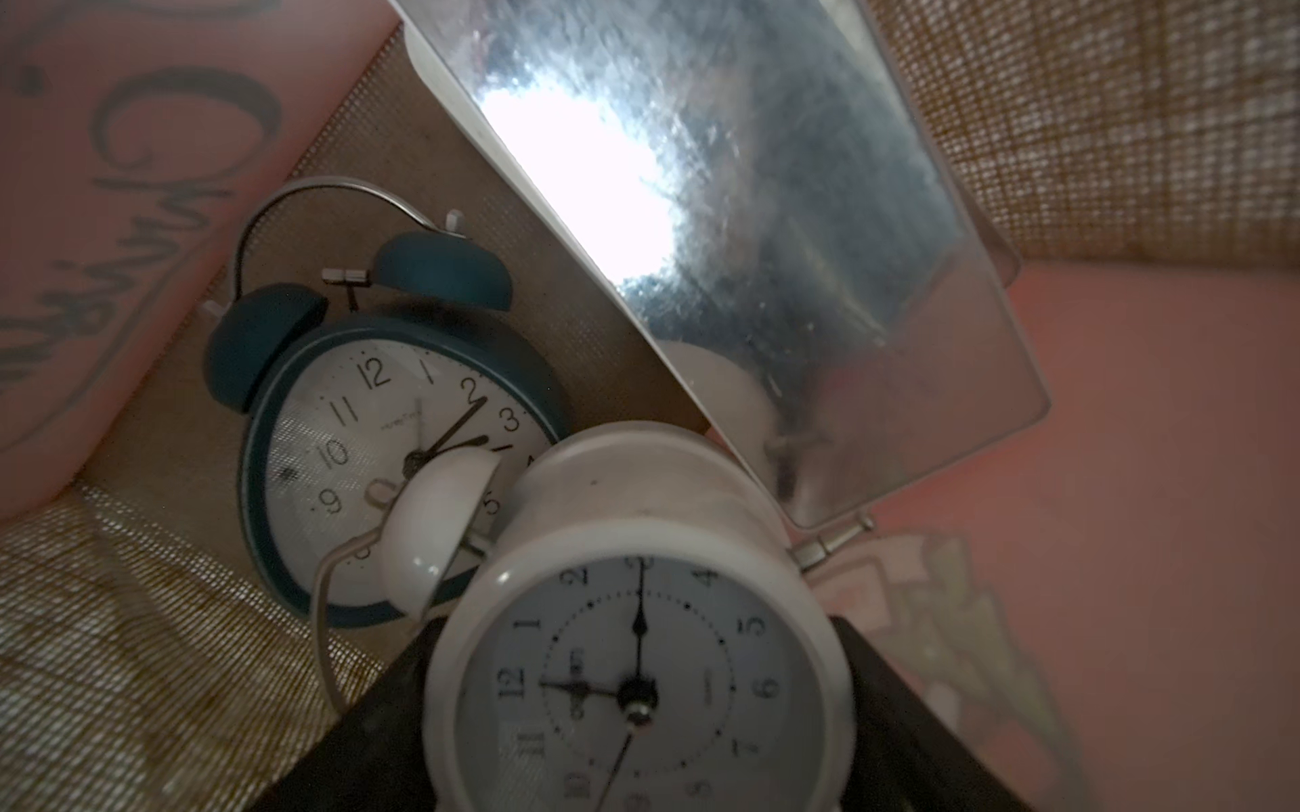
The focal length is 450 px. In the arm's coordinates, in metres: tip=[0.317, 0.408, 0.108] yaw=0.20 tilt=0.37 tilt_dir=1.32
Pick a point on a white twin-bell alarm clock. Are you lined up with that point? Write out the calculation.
White twin-bell alarm clock: pixel (641, 668)
Where the gripper would land: (638, 648)
Error right in the image: about -0.001 m
Error up in the image: about 0.004 m
Image right, in the arm's axes = (cos(yaw), sin(yaw)) = (cos(0.20), sin(0.20)) = (0.980, 0.199)
Image up, in the arm's axes = (-sin(yaw), cos(yaw)) = (-0.199, 0.980)
Move = error right * image right + error up * image up = -0.001 * (0.980, 0.199) + 0.004 * (-0.199, 0.980) = (-0.002, 0.004) m
New position = tip + move = (0.317, 0.408) + (-0.002, 0.004) = (0.315, 0.412) m
Distance to move = sqrt((-0.002)^2 + 0.004^2) = 0.004 m
Lined up (within 0.02 m)? 0.004 < 0.02, so yes
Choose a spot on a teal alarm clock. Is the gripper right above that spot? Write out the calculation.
Teal alarm clock: pixel (380, 434)
Where the gripper would land: (638, 648)
Error right in the image: about -0.063 m
Error up in the image: about 0.034 m
Image right, in the arm's axes = (cos(yaw), sin(yaw)) = (cos(0.20), sin(0.20)) = (0.980, 0.199)
Image up, in the arm's axes = (-sin(yaw), cos(yaw)) = (-0.199, 0.980)
Move = error right * image right + error up * image up = -0.063 * (0.980, 0.199) + 0.034 * (-0.199, 0.980) = (-0.069, 0.021) m
New position = tip + move = (0.317, 0.408) + (-0.069, 0.021) = (0.248, 0.429) m
Distance to move = sqrt((-0.069)^2 + 0.021^2) = 0.072 m
Lined up (within 0.02 m)? 0.072 >= 0.02, so no
